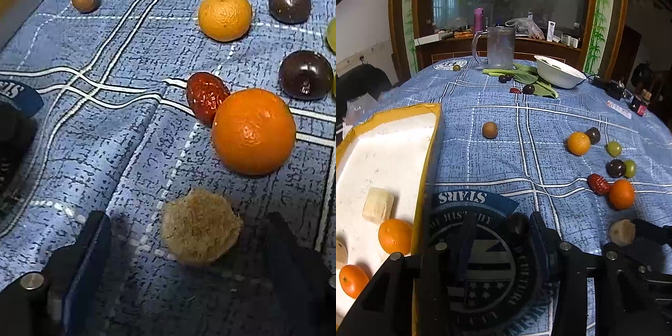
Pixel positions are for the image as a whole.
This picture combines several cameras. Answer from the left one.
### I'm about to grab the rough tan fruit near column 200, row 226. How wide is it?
roughly 0.029 metres

